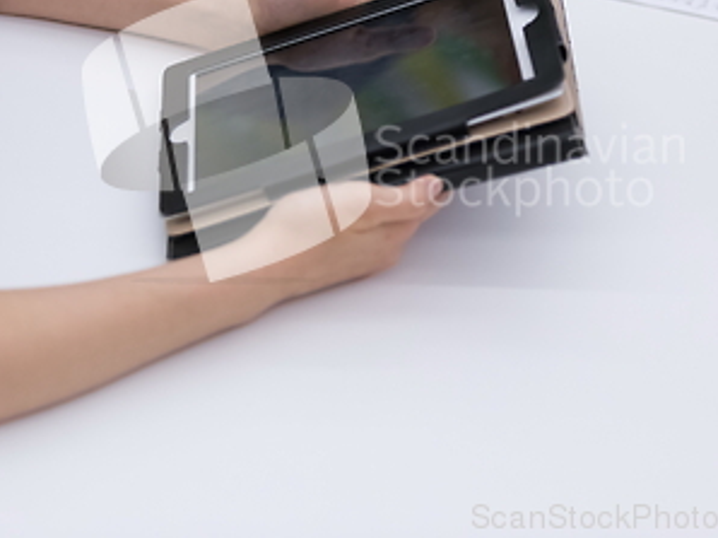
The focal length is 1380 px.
i need the depth for pixel column 198, row 278
Give it in inches. No need to be exact. Reply in plain English.

The estimated depth of pixel column 198, row 278 from the camera is 29 in.

what depth is the tablet screen at
Give it in inches. No need to be exact. Reply in plain English.

The tablet screen sits 31 in from the camera.

In this picture, how far from the camera is the black tablet computer at pixel column 365, row 80? Give it in inches. No need to be exact. Reply in plain English.

The black tablet computer at pixel column 365, row 80 lies at roughly 30 in from the camera.

I'd like the distance from the camera to pixel column 386, row 97. Give it in inches. No need to be exact. Reply in plain English.

In this image, the depth of pixel column 386, row 97 is roughly 30 in.

what is distance of pixel column 468, row 66 to the camera
Give it in inches. No need to be exact. Reply in plain English.

Pixel column 468, row 66 is at a depth of 29 in.

camera to pixel column 372, row 326 distance pls
Give it in inches. No need to be exact. Reply in plain English.

Pixel column 372, row 326 has a depth from the camera of 30 in.

